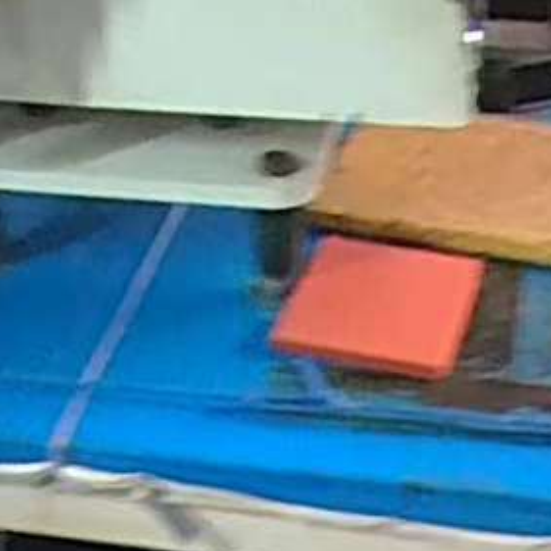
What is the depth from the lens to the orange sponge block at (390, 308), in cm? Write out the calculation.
Edge pixels: (291, 290), (470, 322)
Physical span across the view ≈ 8.4 cm
Span in the image = sqrt((470 - 291)^2 + (322 - 290)^2) = 182 px
Focal length ≈ 1220 px
Distance from the camera = focal length * physical span / span in the image = 1220 * 8.4 / 182 = 56.3 cm
